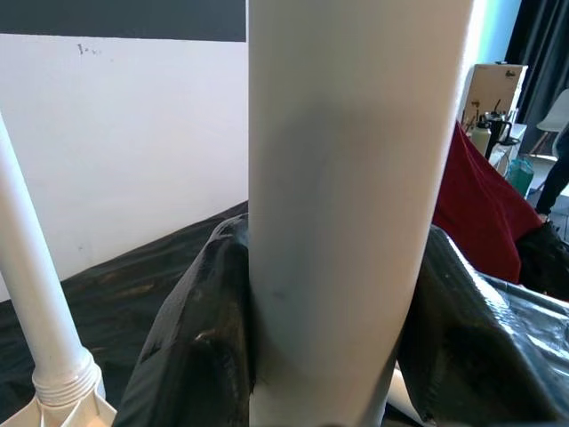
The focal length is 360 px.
Calculate the distance from the surface at <401, 157> to the thick white tube at <347, 205>. In millimetres, please.

Approx. 11 millimetres.

Please tell me the depth of the surface at <401, 157> as seen from the camera. In millimetres, please.

Approx. 54 millimetres.

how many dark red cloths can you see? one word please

one

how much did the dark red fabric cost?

i can't tell what it cost from a photo.

From this vantage point, how far off is the surface at <235, 280>, in millimetres?

Approx. 64 millimetres.

Camera-to-thick white tube at <347, 205> range, in millimetres?

Approx. 55 millimetres.

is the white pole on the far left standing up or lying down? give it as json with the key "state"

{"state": "standing up"}

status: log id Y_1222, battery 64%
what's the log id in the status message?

it's Y_1222

